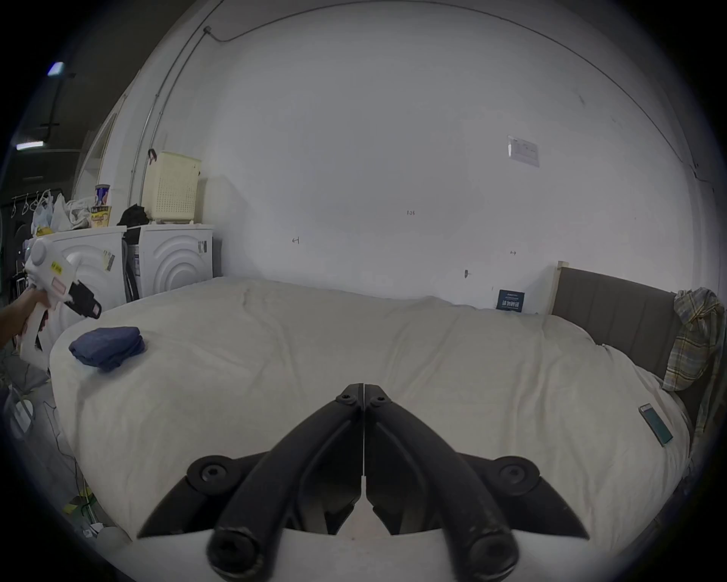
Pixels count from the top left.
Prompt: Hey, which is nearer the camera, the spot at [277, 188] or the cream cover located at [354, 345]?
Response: the cream cover located at [354, 345]

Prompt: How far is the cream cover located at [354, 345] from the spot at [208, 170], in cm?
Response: 177.1 centimetres

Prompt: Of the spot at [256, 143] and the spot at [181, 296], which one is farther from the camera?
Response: the spot at [256, 143]

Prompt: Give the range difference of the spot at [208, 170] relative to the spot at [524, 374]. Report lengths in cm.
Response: 83.0 centimetres

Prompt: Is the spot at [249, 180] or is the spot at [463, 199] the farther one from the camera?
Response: the spot at [249, 180]

